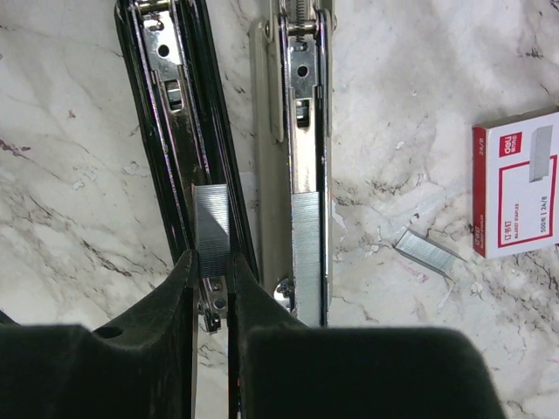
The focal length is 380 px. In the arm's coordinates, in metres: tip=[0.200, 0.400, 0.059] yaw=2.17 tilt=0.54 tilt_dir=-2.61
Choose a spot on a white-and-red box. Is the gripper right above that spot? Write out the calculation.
White-and-red box: pixel (521, 143)
Where the gripper would land: (216, 220)
Gap right in the image: about 0.139 m
Gap up in the image: about 0.038 m
Image right, in the arm's axes = (cos(yaw), sin(yaw)) = (cos(2.17), sin(2.17)) = (-0.564, 0.826)
Image up, in the arm's axes = (-sin(yaw), cos(yaw)) = (-0.826, -0.564)
Move = gap right * image right + gap up * image up = 0.139 * (-0.564, 0.826) + 0.038 * (-0.826, -0.564) = (-0.110, 0.093) m
Goal = tip + move = (0.200, 0.400) + (-0.110, 0.093) = (0.090, 0.493) m
Distance to move = sqrt((-0.110)^2 + 0.093^2) = 0.144 m
Lined up (within 0.02 m)? 0.144 >= 0.02, so no
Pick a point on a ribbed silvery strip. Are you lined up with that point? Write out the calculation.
Ribbed silvery strip: pixel (211, 194)
Where the gripper would land: (216, 220)
Gap right in the image: about -0.002 m
Gap up in the image: about 0.026 m
Image right, in the arm's axes = (cos(yaw), sin(yaw)) = (cos(2.17), sin(2.17)) = (-0.564, 0.826)
Image up, in the arm's axes = (-sin(yaw), cos(yaw)) = (-0.826, -0.564)
Move = gap right * image right + gap up * image up = -0.002 * (-0.564, 0.826) + 0.026 * (-0.826, -0.564) = (-0.020, -0.016) m
Goal = tip + move = (0.200, 0.400) + (-0.020, -0.016) = (0.180, 0.384) m
Distance to move = sqrt((-0.020)^2 + (-0.016)^2) = 0.026 m
Lined up (within 0.02 m)? 0.026 >= 0.02, so no
